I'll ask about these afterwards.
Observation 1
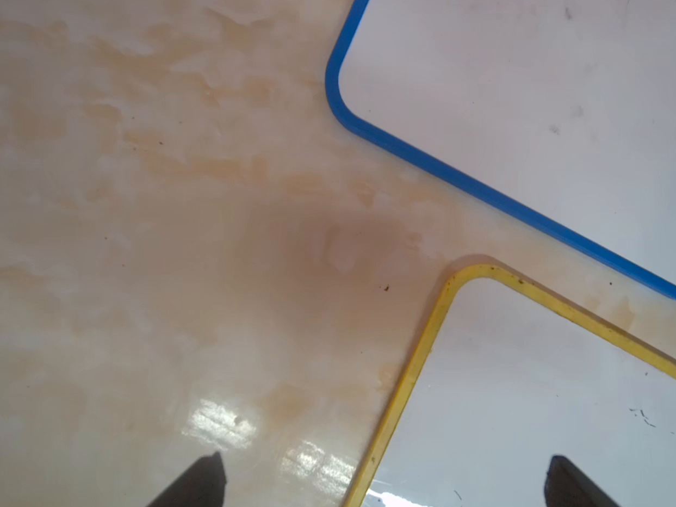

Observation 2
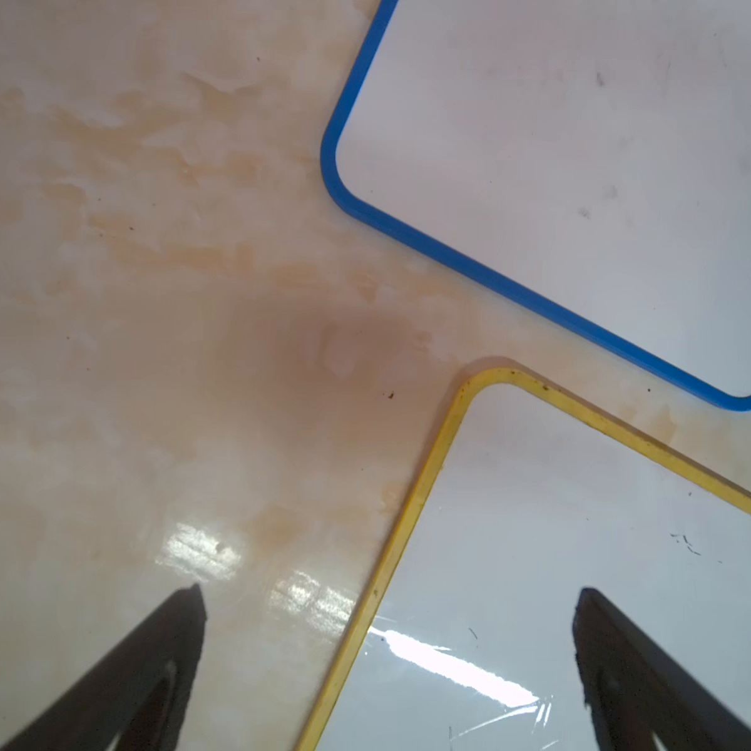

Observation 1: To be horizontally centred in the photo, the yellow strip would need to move left.
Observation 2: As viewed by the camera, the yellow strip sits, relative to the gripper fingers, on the right.
